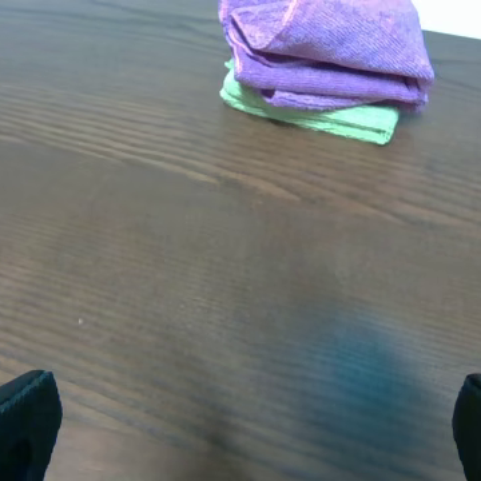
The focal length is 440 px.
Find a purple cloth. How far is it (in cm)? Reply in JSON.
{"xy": [328, 54], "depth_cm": 30.4}
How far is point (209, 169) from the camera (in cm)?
33.1
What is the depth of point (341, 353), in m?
0.237
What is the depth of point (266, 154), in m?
0.347
